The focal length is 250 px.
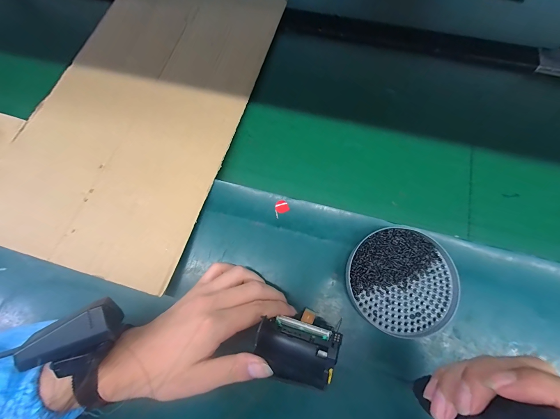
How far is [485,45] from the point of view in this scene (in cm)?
39.7

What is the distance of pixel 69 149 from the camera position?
0.360 m

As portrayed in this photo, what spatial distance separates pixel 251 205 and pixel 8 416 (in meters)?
0.280

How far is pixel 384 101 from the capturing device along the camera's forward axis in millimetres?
375

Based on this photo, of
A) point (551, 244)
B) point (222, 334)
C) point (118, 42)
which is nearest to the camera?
point (222, 334)

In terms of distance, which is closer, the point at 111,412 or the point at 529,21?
the point at 111,412

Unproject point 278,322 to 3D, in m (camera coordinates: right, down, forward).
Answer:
(-0.001, 0.112, 0.251)

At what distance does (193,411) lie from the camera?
26.3 cm

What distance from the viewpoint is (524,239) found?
0.300 m

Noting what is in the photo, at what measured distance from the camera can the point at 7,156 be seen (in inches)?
14.11

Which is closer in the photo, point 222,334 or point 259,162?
point 222,334

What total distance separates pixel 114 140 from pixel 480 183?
50.5cm

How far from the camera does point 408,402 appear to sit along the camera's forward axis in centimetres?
26.2

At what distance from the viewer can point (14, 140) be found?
362 millimetres

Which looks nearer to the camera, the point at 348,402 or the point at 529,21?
the point at 348,402

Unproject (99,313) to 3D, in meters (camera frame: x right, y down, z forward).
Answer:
(-0.153, 0.088, 0.213)

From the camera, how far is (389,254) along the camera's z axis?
0.279 meters

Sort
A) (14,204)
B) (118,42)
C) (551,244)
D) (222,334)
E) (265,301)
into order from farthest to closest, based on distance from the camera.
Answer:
(118,42) > (14,204) > (551,244) > (265,301) > (222,334)

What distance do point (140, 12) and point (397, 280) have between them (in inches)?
21.87

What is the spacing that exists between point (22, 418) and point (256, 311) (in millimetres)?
211

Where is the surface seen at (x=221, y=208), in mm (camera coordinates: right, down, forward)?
(-75, -2, 320)

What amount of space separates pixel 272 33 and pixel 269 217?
31.8 centimetres

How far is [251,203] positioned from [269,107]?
157 millimetres
